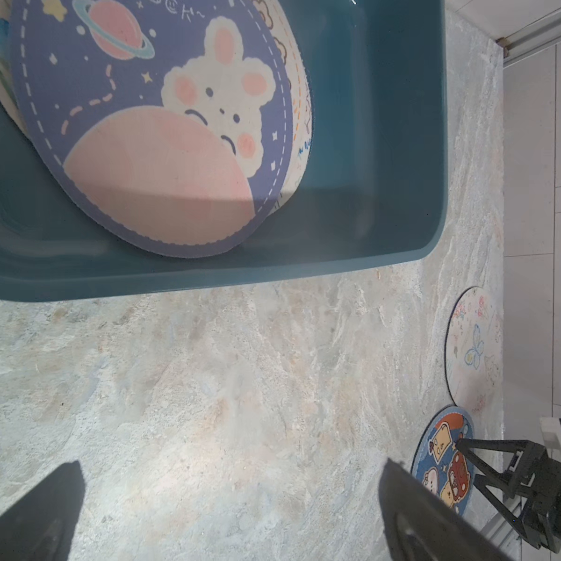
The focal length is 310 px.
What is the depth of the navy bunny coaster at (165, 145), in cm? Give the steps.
Actual span ≈ 17.3 cm
Edges: (27, 128), (292, 128)
Span in pixels = 292 - 27 = 265 px
Distance from the camera = focal length × actual span / span in pixels = 310 × 17.3 / 265 = 20.2 cm
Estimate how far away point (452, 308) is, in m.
0.418
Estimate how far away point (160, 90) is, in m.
0.186
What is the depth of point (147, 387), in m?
0.205
